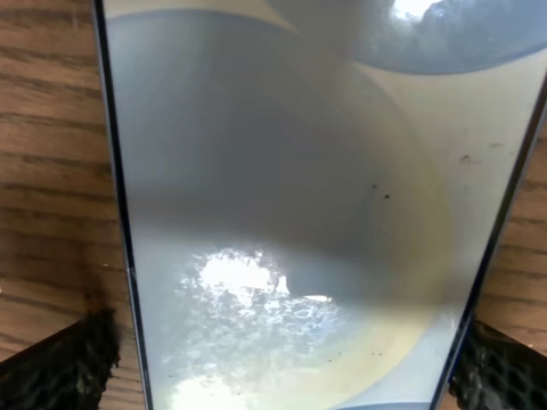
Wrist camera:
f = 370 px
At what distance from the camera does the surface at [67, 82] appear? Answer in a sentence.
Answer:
Relative to the camera, the surface at [67, 82] sits at a depth of 7.1 centimetres.
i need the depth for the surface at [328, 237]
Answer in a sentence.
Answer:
Seen from the camera, the surface at [328, 237] lies at a depth of 7.6 centimetres.
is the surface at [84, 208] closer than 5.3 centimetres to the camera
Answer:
No.
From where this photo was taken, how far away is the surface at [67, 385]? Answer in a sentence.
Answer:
Measured from the camera, the surface at [67, 385] is 8.2 centimetres away.
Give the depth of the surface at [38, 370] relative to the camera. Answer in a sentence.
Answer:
The depth of the surface at [38, 370] is 7.2 centimetres.
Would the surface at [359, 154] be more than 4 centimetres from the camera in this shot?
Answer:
Yes.
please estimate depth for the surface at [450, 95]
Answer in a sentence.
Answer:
The picture puts the surface at [450, 95] at a depth of 6.4 centimetres.
